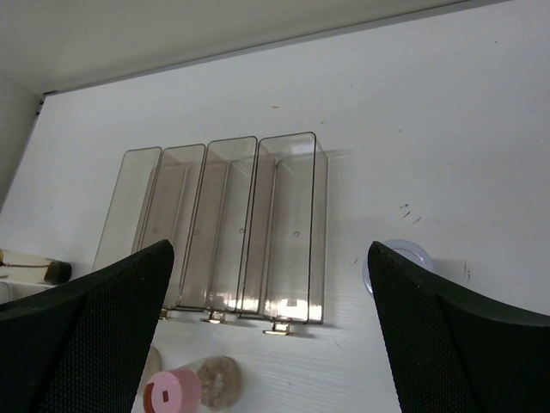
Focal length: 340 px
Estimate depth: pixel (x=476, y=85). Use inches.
16.6 in.
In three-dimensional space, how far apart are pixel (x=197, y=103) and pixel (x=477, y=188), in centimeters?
46.0 cm.
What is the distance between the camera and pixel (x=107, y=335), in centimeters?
9.4 cm.
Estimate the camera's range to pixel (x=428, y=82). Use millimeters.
448 mm.
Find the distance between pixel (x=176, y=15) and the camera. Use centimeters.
56.4 cm.
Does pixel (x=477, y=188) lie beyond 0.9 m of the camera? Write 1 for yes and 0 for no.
0
